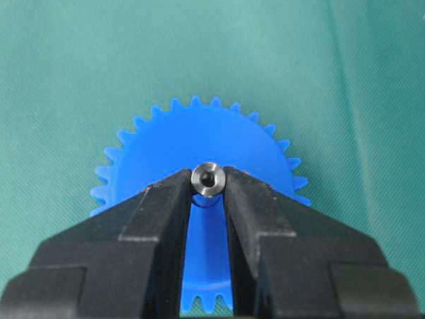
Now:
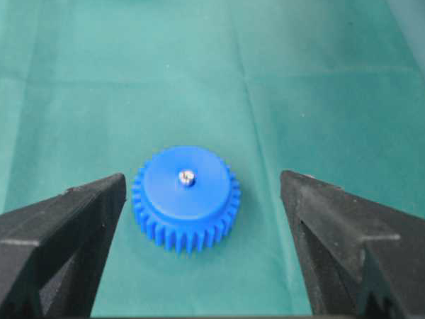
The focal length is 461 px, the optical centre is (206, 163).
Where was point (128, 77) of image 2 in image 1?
out of view
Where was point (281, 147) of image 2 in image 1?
[383, 84]
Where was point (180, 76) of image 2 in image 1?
out of view
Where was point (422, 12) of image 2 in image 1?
out of view
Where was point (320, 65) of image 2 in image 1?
out of view
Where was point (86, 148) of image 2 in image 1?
[7, 85]
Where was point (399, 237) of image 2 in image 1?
on the gripper
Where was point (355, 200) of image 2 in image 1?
on the gripper
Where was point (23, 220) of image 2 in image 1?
on the gripper
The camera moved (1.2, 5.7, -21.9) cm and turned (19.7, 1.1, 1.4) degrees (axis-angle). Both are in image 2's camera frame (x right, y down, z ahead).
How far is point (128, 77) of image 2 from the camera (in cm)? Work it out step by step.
Match in image 1: out of view, so can't triangulate
Depth by eye ≈ 49.6 cm
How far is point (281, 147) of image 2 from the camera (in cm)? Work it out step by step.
Match in image 1: (383, 84)
Lens distortion: small
Corrected for the turn = (383, 84) rotated by (-19.7, -1.1, -1.4) degrees = (373, 240)
Parallax in y = 240 − 147 = 93 px
Pixels from centre = 240 − 163 = 77 px
Depth = (focal length × move down − pixels from centre × move ahead) ÷ parallax = (461 × 5.7 − 77 × (-21.9)) ÷ 93 = (2627.7 − (-1686.3)) ÷ 93 = 4314 ÷ 93 = 46.4 cm
